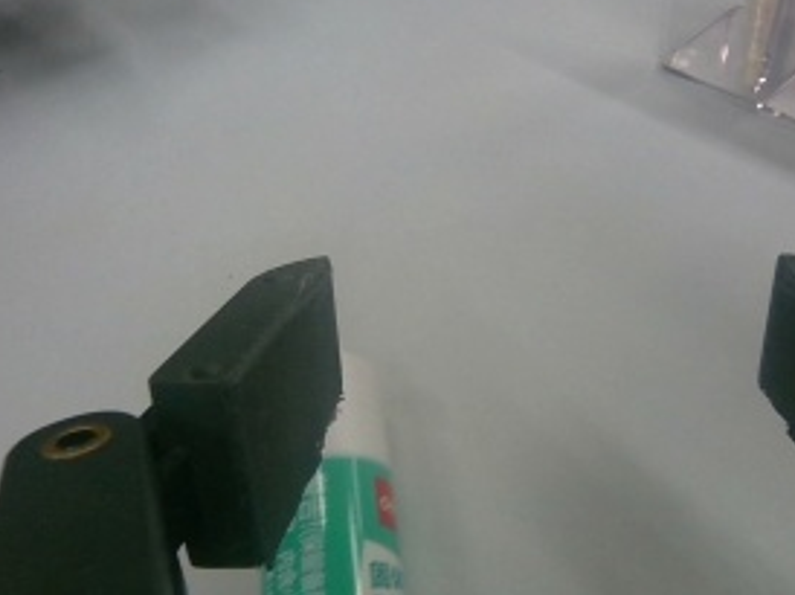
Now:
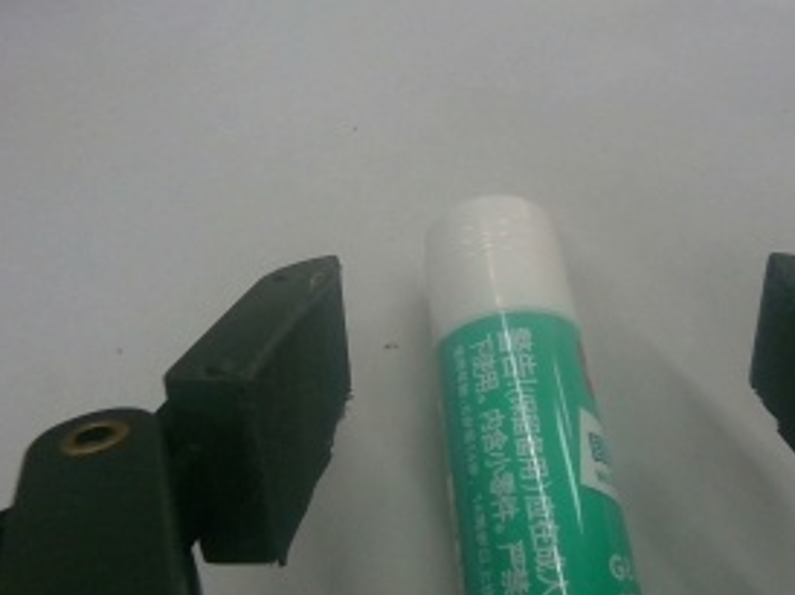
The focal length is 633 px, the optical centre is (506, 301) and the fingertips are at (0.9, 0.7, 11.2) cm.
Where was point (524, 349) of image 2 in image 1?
[319, 492]
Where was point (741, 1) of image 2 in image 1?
[579, 123]
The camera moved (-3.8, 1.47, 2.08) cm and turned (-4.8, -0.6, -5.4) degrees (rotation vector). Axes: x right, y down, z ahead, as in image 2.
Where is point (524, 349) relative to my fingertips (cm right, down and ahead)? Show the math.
In image 1: (319, 492)
Lens distortion: small
Corrected for the turn = (319, 492) rotated by (4.8, 0.6, 5.4) degrees = (316, 417)
Parallax in x = 316 − 524 = -208 px
Pixels from centre = 316 − 506 = -190 px
Depth = (focal length × move right − pixels from centre × move ahead) ÷ parallax = (633 × (-3.8) − (-190) × 2.08) ÷ (-208) = (-2405.4 − (-395.2)) ÷ (-208) = -2010.2 ÷ (-208) = 9.7 cm
Right of the camera = (x − centre x) × depth ÷ focal length = (524 − 506) × 9.7 ÷ 633 = 0.3 cm
Down from the camera = (y − centre y) × depth ÷ focal length = (349 − 301) × 9.7 ÷ 633 = 0.7 cm
Offset = (right, down, depth) − fingertips = (0.3, 0.7, 9.7) − (0.9, 0.7, 11.2) = (-0.6, 0.0, -1.5) cm
Would the fingertips close on that exact spot? yes
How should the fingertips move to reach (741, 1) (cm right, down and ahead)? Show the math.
In image 1: (579, 123)
Lens distortion: small
Corrected for the turn = (579, 123) rotated by (4.8, 0.6, 5.4) degrees = (607, 72)
Parallax in x = 607 − 741 = -134 px
Pixels from centre = 607 − 506 = 101 px
Depth = (focal length × move right − pixels from centre × move ahead) ÷ parallax = (633 × (-3.8) − 101 × 2.08) ÷ (-134) = (-2405.4 − 210.08) ÷ (-134) = -2615.48 ÷ (-134) = 19.5 cm
Right of the camera = (x − centre x) × depth ÷ focal length = (741 − 506) × 19.5 ÷ 633 = 7.2 cm
Down from the camera = (y − centre y) × depth ÷ focal length = (1 − 301) × 19.5 ÷ 633 = -9.2 cm
Offset = (right, down, depth) − fingertips = (7.2, -9.2, 19.5) − (0.9, 0.7, 11.2) = (6.3, -9.9, 8.3) cm
Would the fingertips close on that exact spot? no
